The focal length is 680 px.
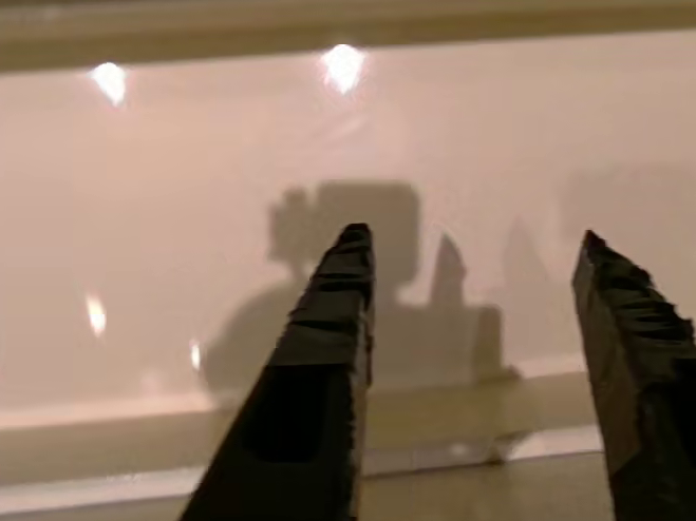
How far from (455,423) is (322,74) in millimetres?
159

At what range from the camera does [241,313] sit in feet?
1.027

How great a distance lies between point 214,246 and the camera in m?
0.309

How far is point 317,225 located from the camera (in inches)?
12.13

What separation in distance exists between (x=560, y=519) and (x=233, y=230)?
0.589 feet

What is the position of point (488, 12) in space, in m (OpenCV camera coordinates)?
(0.060, -0.105, 0.289)

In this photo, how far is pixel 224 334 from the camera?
1.030 feet

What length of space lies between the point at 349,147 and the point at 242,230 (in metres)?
0.059

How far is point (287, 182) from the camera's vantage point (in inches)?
12.03

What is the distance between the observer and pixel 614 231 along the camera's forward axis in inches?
12.25

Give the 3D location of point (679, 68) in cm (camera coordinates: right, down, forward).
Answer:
(15.0, -8.7, 29.8)

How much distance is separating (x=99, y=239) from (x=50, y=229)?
21 mm

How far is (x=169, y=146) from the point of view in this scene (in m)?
0.302

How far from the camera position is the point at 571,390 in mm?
301

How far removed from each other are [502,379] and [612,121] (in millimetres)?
130

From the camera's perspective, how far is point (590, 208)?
1.013ft

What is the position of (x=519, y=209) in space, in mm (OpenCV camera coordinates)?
(79, -23, 309)

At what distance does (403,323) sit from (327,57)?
0.122 m
